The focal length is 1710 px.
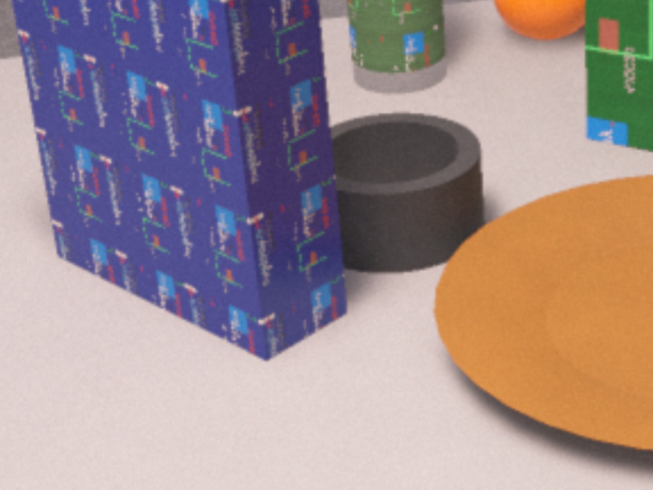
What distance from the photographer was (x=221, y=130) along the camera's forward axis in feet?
2.620

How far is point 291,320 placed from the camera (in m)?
0.853

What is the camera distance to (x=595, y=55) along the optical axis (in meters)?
1.004

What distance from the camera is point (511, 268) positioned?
2.908 ft

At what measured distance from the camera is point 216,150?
808 millimetres
